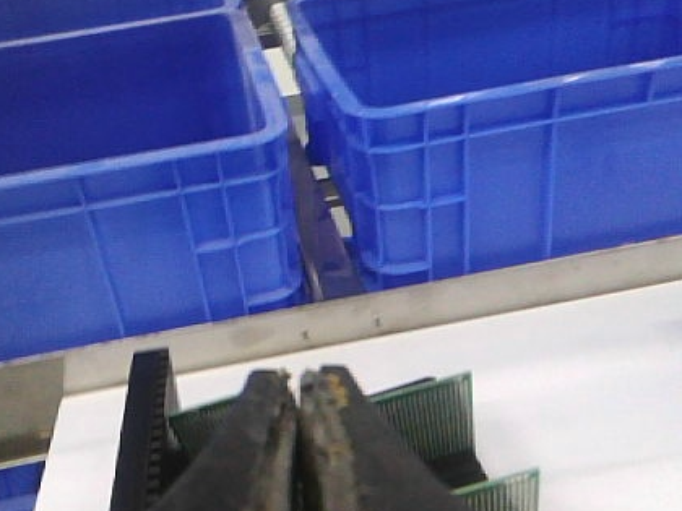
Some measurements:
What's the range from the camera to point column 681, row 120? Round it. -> 23 in
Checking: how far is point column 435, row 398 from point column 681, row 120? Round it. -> 13 in
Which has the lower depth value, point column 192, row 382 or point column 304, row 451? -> point column 304, row 451
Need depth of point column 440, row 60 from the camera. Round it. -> 34 in
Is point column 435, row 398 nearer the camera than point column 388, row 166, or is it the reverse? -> point column 435, row 398
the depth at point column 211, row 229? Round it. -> 22 in
